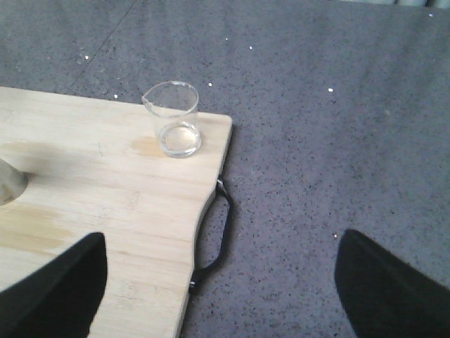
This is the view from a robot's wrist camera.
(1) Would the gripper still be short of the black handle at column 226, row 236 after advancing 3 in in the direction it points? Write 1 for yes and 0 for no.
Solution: 1
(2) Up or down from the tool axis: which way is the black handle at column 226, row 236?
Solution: down
